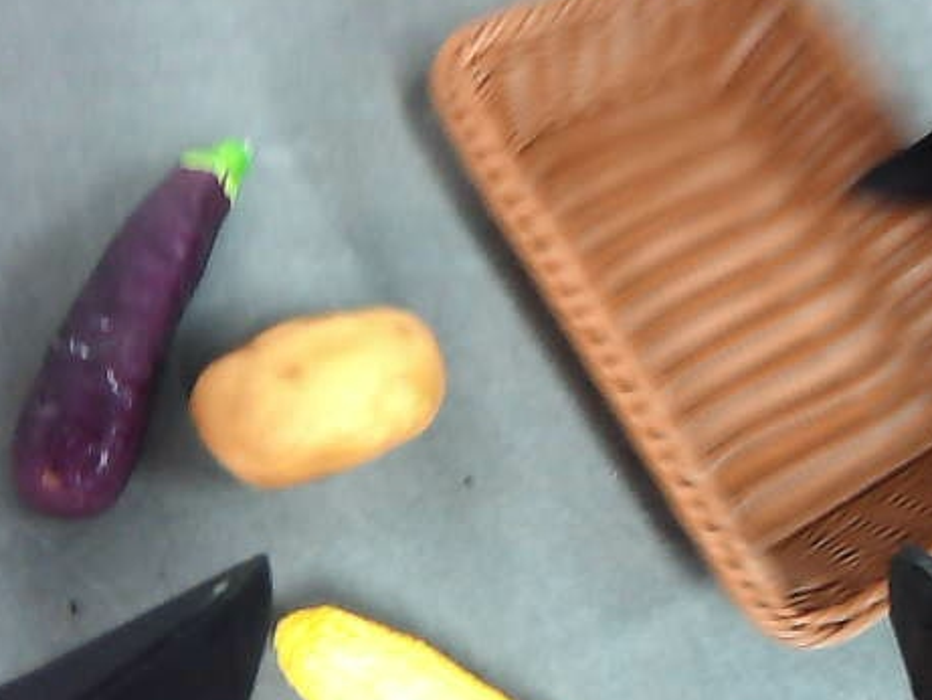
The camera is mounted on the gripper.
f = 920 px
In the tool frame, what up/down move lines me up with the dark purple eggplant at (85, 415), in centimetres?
Go 4.1 centimetres down.
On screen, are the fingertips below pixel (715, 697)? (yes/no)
No.
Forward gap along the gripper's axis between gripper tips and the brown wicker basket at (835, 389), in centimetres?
31.6 centimetres more.
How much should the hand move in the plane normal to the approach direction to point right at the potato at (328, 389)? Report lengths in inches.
The alignment correction needed for the potato at (328, 389) in gripper coordinates is 3.5 inches left and 1.5 inches down.
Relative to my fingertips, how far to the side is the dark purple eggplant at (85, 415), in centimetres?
Maybe 16.5 centimetres left.
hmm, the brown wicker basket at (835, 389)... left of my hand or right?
Should be right.
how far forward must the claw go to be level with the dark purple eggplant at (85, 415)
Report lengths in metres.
0.169 metres.
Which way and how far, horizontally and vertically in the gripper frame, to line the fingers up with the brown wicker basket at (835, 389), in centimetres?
It's 12.6 centimetres right and 8.6 centimetres down in the gripper's frame.
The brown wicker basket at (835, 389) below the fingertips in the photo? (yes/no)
No.
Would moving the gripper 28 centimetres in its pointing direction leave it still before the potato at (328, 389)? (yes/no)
no
